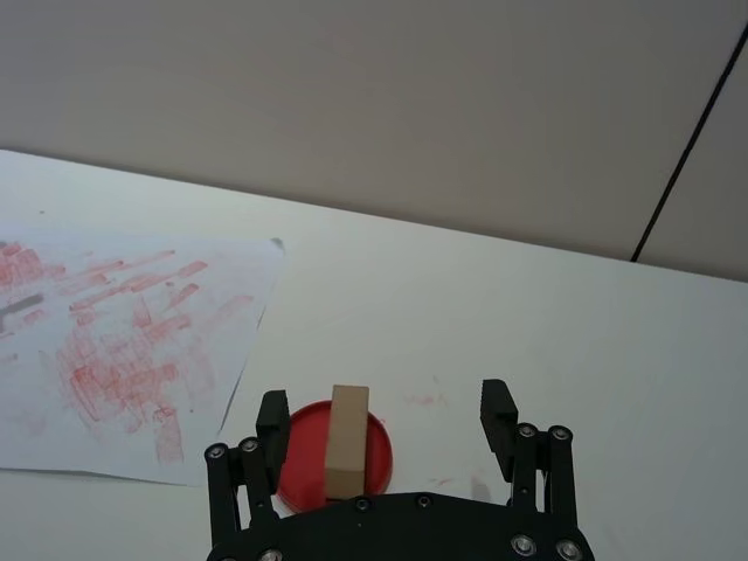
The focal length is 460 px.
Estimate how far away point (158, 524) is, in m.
0.229
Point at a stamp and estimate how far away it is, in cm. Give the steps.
Pixel: (348, 442)
Opposite edges: (328, 441), (366, 443)
Apparent size = sqrt((366 - 328)**2 + (443 - 441)**2) = 38 px
Physical size ~ 1.9 cm
Depth = focal length * physical size / apparent size = 460 * 1.9 / 38 = 23.0 cm
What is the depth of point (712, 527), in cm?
25.1
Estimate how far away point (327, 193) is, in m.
0.434
